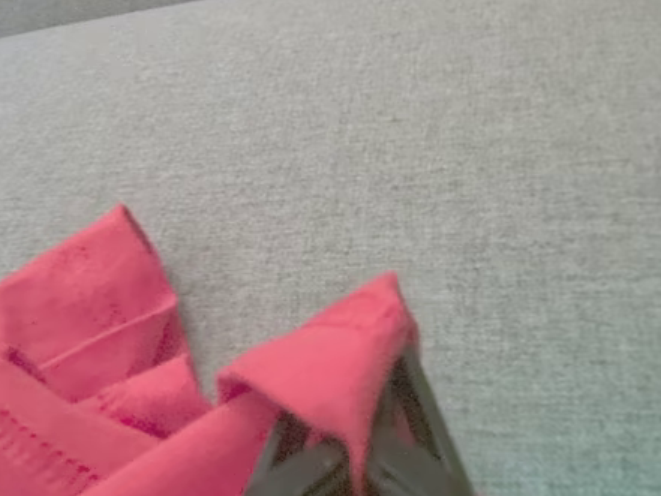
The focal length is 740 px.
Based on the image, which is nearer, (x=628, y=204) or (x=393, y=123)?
(x=628, y=204)

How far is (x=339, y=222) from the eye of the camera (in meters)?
0.18

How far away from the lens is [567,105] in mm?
191

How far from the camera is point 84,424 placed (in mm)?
119

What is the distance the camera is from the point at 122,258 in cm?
16.7

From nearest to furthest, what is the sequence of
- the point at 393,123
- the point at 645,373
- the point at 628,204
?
1. the point at 645,373
2. the point at 628,204
3. the point at 393,123

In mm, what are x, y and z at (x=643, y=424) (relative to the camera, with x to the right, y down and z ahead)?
(55, 31, 126)

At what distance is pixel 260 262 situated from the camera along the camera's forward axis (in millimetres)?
178

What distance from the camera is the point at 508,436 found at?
0.13 metres

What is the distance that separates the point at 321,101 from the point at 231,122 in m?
0.03

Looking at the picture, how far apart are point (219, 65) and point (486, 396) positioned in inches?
6.61

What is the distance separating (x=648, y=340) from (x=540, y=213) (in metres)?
0.04

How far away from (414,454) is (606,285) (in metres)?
0.09

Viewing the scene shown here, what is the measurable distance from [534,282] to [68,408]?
0.307 feet

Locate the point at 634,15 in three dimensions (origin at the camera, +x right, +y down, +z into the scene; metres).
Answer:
(0.089, -0.067, 0.216)

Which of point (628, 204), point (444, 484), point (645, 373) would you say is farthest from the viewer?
point (628, 204)

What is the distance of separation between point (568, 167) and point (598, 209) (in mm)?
16

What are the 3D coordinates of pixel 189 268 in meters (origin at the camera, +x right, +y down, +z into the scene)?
(-0.035, 0.005, 0.183)

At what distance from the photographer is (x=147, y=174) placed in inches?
8.55

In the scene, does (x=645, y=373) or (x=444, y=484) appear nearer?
(x=444, y=484)

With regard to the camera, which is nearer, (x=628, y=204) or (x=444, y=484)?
(x=444, y=484)

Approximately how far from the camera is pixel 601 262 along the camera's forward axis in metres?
0.15

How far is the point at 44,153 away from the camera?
243 millimetres
